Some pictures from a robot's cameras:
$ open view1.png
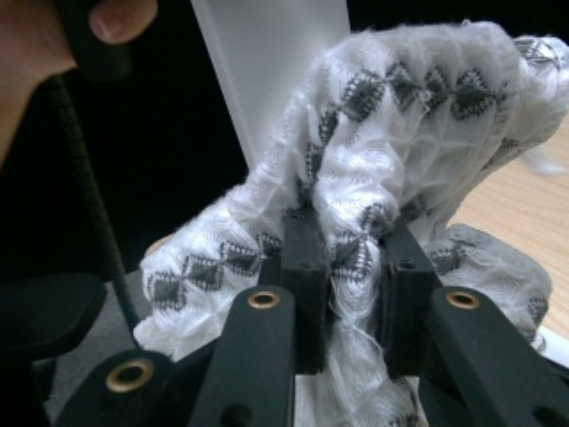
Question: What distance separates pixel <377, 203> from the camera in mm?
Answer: Approx. 81 mm

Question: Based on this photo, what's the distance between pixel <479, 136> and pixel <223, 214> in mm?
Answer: Approx. 67 mm

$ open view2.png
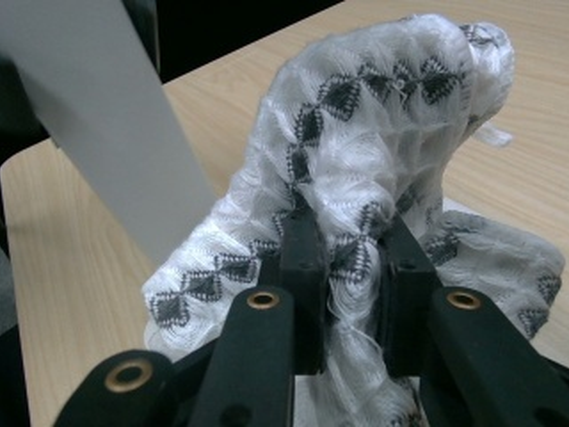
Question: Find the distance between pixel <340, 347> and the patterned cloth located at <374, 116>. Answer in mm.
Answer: Approx. 50 mm

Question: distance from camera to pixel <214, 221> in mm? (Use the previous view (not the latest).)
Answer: Approx. 103 mm

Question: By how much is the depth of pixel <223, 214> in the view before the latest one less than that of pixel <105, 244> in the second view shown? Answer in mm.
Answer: 177 mm

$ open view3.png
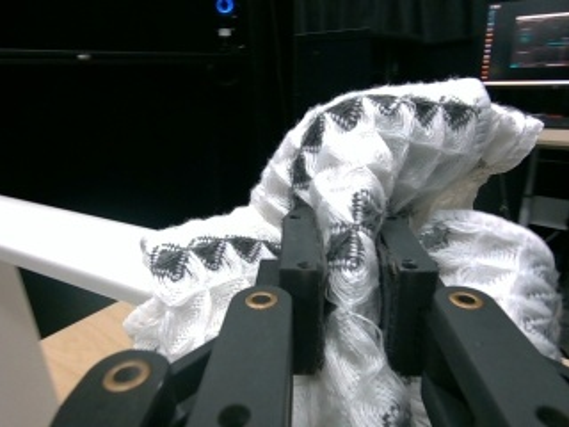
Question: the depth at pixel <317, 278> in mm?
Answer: Approx. 75 mm

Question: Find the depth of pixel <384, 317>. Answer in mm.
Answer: Approx. 81 mm

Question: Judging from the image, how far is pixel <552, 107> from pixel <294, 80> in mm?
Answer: Approx. 1205 mm

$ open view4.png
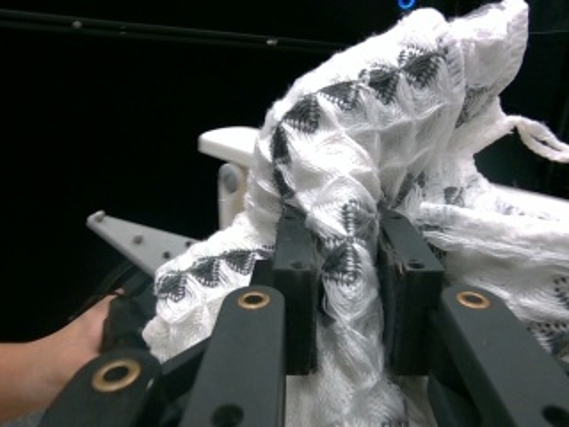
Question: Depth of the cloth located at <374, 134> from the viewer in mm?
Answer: Approx. 91 mm

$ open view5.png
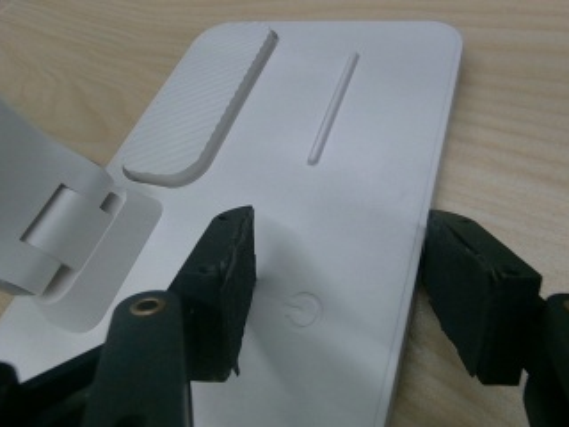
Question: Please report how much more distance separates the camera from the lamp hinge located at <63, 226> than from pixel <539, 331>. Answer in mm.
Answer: Approx. 47 mm

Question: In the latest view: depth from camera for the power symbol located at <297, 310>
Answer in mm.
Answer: Approx. 103 mm

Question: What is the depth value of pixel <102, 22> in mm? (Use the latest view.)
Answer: Approx. 282 mm

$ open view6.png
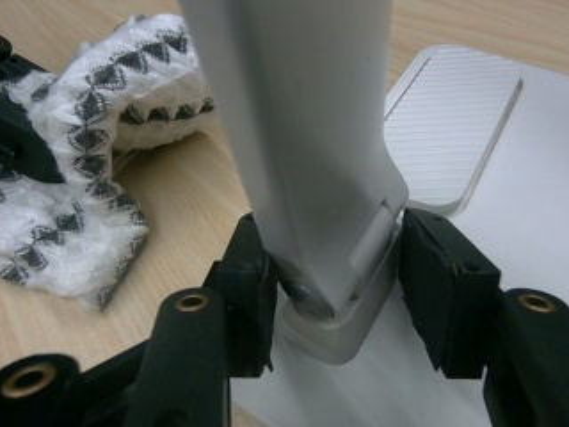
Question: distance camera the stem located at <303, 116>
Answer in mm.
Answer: Approx. 49 mm

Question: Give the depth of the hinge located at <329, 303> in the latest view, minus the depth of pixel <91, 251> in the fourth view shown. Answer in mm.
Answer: -1116 mm

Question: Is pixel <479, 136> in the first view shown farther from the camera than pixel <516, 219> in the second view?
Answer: No

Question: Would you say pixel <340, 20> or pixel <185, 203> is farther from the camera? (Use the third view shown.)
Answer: Pixel <340, 20>

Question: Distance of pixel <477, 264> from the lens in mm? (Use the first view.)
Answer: Approx. 101 mm

